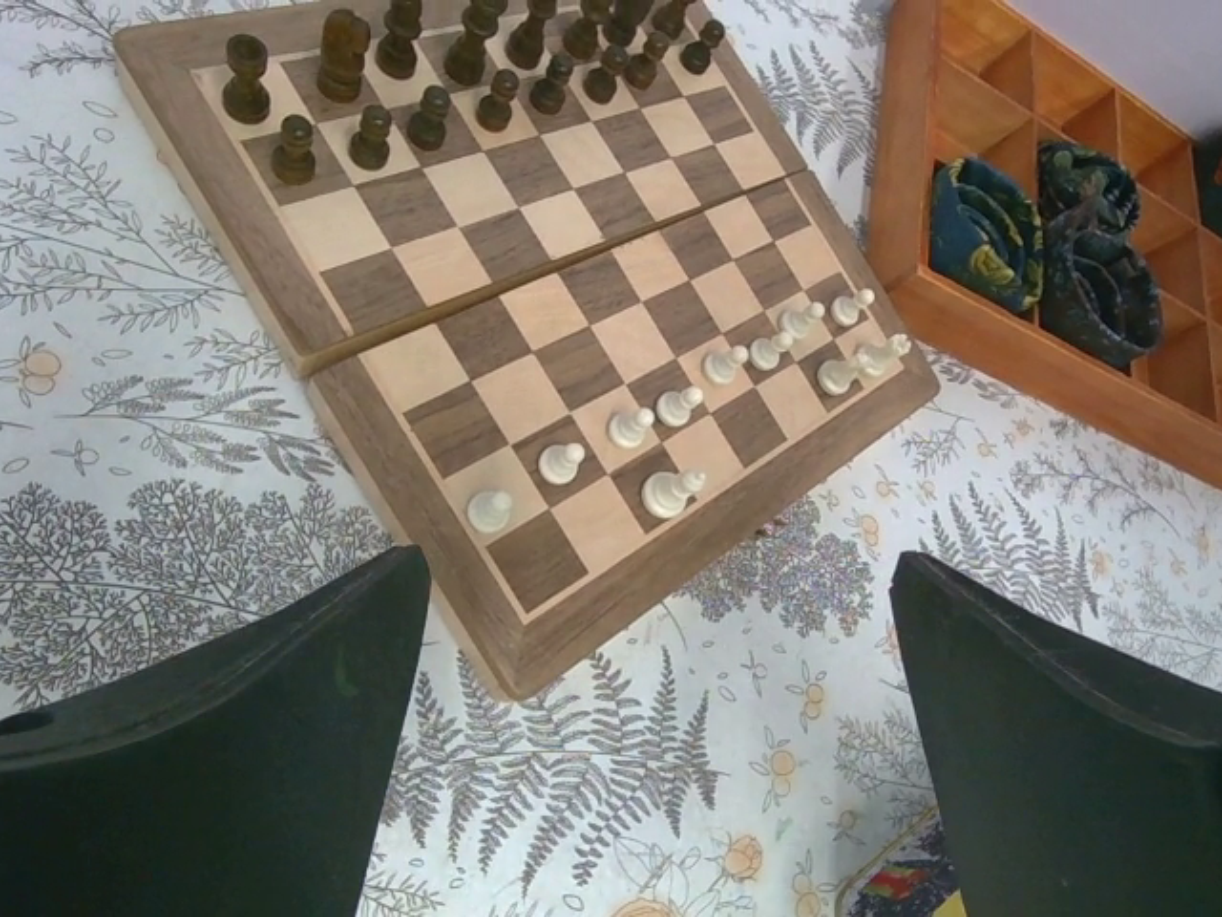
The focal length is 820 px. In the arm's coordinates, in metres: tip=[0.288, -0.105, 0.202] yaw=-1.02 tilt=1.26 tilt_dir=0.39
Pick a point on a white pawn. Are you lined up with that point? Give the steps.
White pawn: at (669, 488)
Spot straight below the gripper: (439, 671)
Error right in the image ≈ 0.083 m
Error up in the image ≈ 0.077 m
Image right, in the arm's axes = (cos(yaw), sin(yaw)) = (cos(-1.02), sin(-1.02)) = (0.523, -0.852)
Image up, in the arm's axes = (-sin(yaw), cos(yaw)) = (0.852, 0.523)
Move = error right × image right + error up × image up = 0.083 × (0.523, -0.852) + 0.077 × (0.852, 0.523) = (0.109, -0.030) m
Goal = tip + move = (0.288, -0.105) + (0.109, -0.030) = (0.397, -0.135) m
Distance to move = √(0.109² + (-0.030)²) = 0.113 m
Lined up (within 0.02 m)? 0.113 ≥ 0.02, so no
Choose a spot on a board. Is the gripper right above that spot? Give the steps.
Board: at (382, 247)
Spot straight below the gripper: (439, 671)
Error right in the image ≈ -0.044 m
Error up in the image ≈ 0.160 m
Image right, in the arm's axes = (cos(yaw), sin(yaw)) = (cos(-1.02), sin(-1.02)) = (0.523, -0.852)
Image up, in the arm's axes = (-sin(yaw), cos(yaw)) = (0.852, 0.523)
Move = error right × image right + error up × image up = -0.044 × (0.523, -0.852) + 0.160 × (0.852, 0.523) = (0.113, 0.121) m
Goal = tip + move = (0.288, -0.105) + (0.113, 0.121) = (0.401, 0.016) m
Distance to move = √(0.113² + 0.121²) = 0.166 m
Lined up (within 0.02 m)? 0.166 ≥ 0.02, so no
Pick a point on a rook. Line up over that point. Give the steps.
Rook: at (247, 104)
Spot straight below the gripper: (439, 671)
Error right in the image ≈ -0.100 m
Error up in the image ≈ 0.202 m
Image right, in the arm's axes = (cos(yaw), sin(yaw)) = (cos(-1.02), sin(-1.02)) = (0.523, -0.852)
Image up, in the arm's axes = (-sin(yaw), cos(yaw)) = (0.852, 0.523)
Move = error right × image right + error up × image up = -0.100 × (0.523, -0.852) + 0.202 × (0.852, 0.523) = (0.120, 0.191) m
Goal = tip + move = (0.288, -0.105) + (0.120, 0.191) = (0.408, 0.086) m
Distance to move = √(0.120² + 0.191²) = 0.226 m
Lined up already (within 0.02 m)? 0.226 ≥ 0.02, so no
